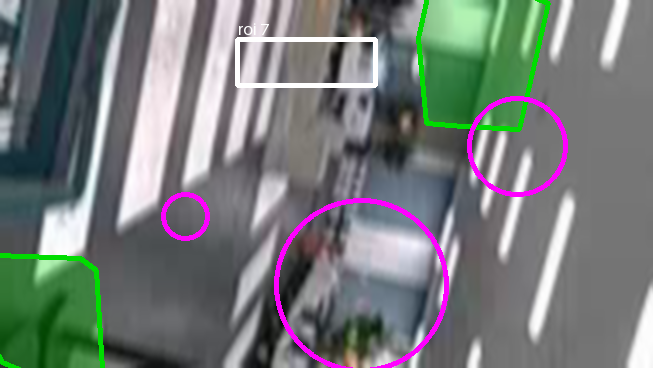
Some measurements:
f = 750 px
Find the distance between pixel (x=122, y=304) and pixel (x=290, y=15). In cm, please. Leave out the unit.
329
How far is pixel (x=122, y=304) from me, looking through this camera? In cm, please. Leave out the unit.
372
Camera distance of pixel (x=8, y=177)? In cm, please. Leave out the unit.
47
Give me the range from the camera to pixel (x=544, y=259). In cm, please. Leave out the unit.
699
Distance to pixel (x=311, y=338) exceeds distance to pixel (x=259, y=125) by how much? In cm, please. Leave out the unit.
416
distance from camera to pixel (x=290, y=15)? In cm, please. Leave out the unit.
622
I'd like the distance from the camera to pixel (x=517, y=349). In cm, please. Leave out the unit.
732
